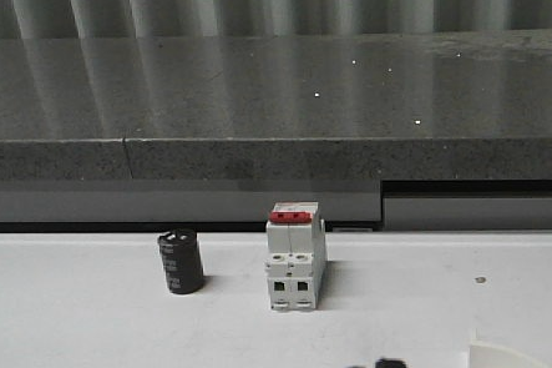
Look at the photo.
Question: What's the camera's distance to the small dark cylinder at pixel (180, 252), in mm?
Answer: 485 millimeters

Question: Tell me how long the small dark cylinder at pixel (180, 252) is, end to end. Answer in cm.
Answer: 5.2 centimeters

